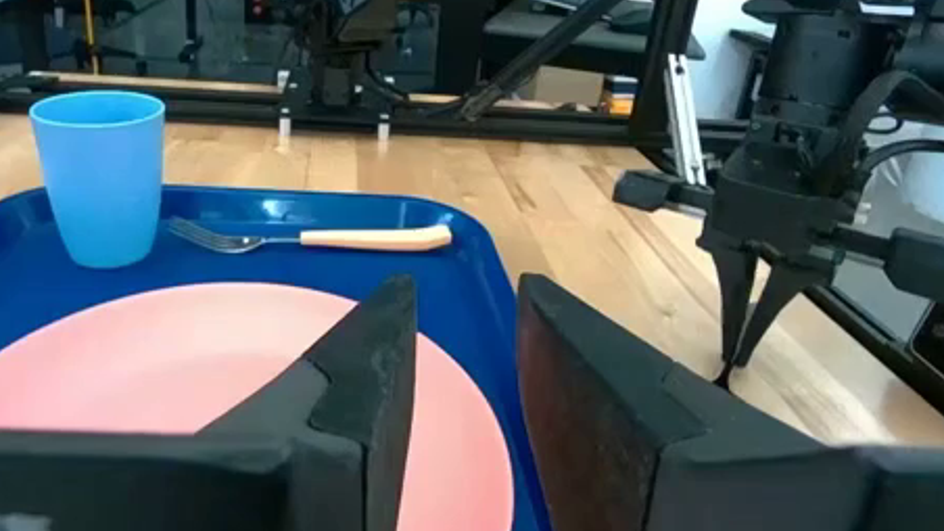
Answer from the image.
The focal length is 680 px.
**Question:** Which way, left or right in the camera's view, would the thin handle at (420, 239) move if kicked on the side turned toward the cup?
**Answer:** Right.

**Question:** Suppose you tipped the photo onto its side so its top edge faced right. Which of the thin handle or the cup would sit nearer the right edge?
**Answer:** The cup.

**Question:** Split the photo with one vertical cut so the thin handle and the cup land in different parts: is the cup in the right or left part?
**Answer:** Left.

